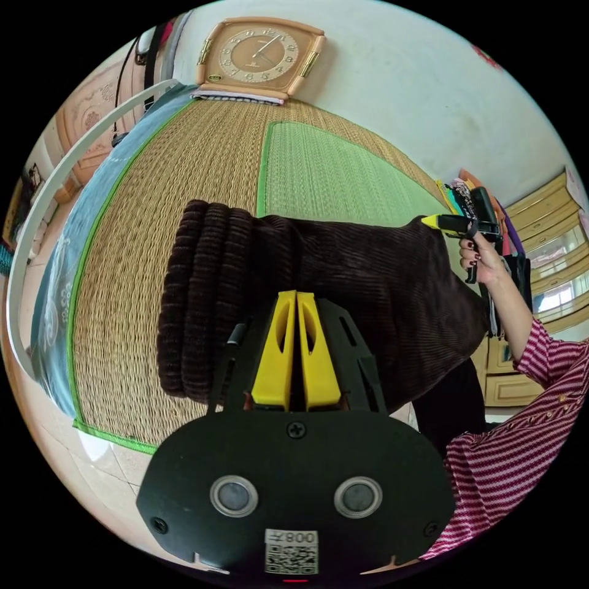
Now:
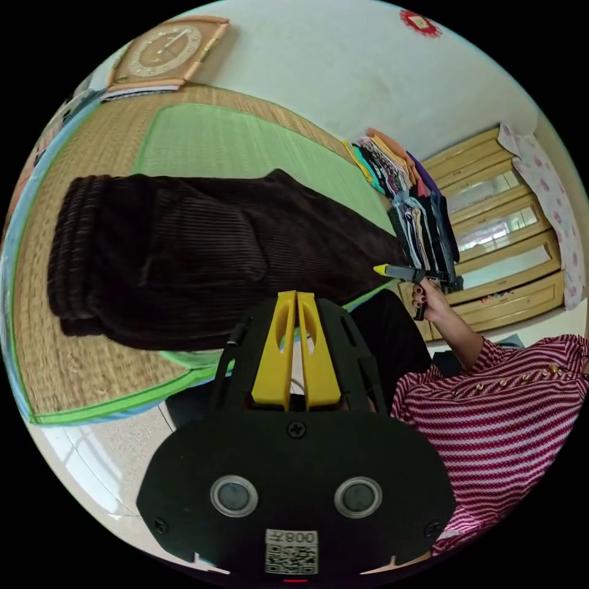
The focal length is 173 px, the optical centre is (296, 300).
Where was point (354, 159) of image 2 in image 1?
[448, 203]
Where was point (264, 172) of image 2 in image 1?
[385, 222]
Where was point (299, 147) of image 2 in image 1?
[406, 190]
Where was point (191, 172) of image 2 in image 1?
[321, 212]
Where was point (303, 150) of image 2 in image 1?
[410, 193]
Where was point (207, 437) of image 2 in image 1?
on the gripper
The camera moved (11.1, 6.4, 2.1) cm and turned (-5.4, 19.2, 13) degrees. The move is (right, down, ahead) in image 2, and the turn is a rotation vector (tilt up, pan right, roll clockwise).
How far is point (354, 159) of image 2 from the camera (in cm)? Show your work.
Match in image 1: (448, 203)
Lens distortion: too large to triangulate
Depth ≈ 83.4 cm
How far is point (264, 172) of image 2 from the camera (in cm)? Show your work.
Match in image 1: (385, 222)
Lens distortion: too large to triangulate
Depth ≈ 34.0 cm
